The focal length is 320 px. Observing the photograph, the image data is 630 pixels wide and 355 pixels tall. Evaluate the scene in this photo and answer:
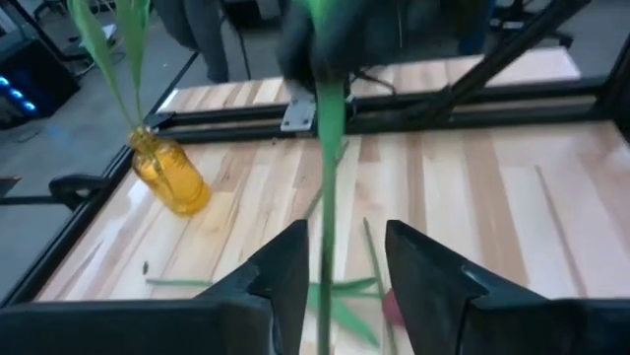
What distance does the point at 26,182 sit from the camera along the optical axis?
222.8cm

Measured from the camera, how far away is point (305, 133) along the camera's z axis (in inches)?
19.66

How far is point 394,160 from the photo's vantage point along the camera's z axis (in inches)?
17.17

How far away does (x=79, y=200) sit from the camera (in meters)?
0.534

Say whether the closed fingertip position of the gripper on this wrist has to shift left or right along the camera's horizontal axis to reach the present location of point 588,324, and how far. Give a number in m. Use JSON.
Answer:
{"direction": "right", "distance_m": 0.020}

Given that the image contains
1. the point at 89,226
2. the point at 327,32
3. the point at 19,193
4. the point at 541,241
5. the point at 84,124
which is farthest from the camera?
the point at 84,124

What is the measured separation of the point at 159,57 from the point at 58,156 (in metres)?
1.412

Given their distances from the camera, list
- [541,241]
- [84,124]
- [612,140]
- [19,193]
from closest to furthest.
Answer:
[541,241] < [612,140] < [19,193] < [84,124]

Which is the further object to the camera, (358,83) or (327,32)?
(358,83)

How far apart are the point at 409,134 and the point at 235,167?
26.9 cm

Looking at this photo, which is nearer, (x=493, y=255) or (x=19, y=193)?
(x=493, y=255)

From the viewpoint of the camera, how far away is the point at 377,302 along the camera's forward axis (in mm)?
316

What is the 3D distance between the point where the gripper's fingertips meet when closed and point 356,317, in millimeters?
231

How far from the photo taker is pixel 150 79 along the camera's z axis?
2.945 meters

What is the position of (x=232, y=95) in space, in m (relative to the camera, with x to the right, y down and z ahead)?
(-0.173, -0.172, 0.642)

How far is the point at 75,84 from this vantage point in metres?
3.060

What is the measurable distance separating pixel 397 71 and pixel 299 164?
10.18 inches

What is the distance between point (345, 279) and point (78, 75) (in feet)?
13.390

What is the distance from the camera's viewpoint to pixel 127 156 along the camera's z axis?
1.846ft

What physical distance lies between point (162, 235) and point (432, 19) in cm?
43.7

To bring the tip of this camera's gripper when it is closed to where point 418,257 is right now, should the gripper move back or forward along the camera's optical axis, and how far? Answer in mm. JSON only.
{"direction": "back", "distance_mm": 31}

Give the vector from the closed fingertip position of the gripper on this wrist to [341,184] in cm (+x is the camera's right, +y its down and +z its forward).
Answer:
(2.0, -1.3, 31.9)

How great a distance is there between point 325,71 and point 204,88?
2.220 ft

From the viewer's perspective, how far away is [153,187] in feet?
1.370

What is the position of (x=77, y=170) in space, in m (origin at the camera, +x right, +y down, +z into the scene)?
(-1.677, -0.074, 2.195)

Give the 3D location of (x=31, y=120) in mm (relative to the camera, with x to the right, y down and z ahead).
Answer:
(-2618, -547, 2883)

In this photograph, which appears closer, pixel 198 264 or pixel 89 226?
pixel 198 264
